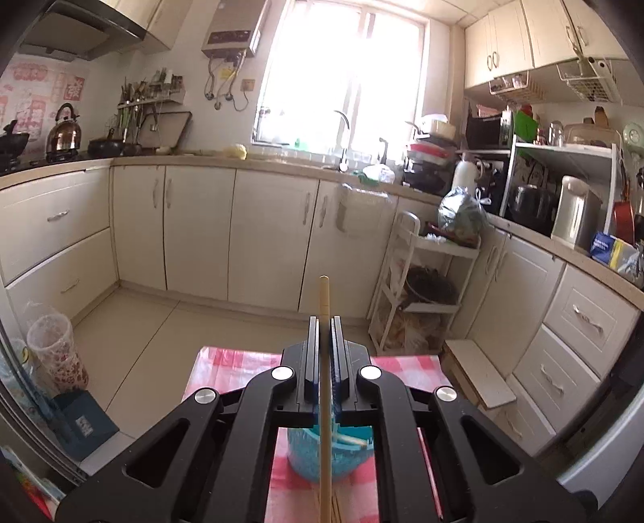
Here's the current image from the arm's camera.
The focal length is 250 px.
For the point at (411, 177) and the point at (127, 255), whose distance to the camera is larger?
the point at (411, 177)
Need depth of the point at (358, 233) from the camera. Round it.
103 centimeters
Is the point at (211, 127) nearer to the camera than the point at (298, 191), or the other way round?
the point at (298, 191)
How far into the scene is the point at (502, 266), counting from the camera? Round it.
81 centimeters
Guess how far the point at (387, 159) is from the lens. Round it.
160 centimeters
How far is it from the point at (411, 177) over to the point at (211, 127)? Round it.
134 centimeters
